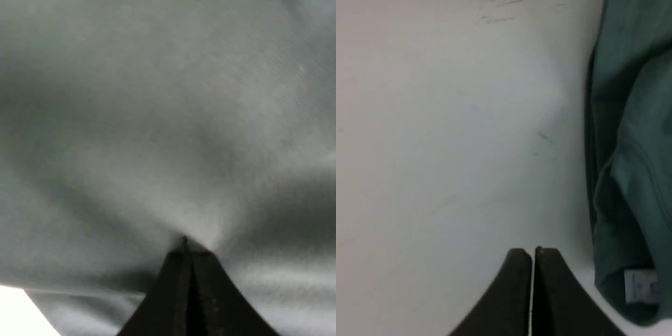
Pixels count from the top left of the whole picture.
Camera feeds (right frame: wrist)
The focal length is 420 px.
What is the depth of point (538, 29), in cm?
28.1
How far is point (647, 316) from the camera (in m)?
0.266
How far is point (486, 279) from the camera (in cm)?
27.9
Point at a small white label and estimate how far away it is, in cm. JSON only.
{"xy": [642, 286], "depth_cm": 26.1}
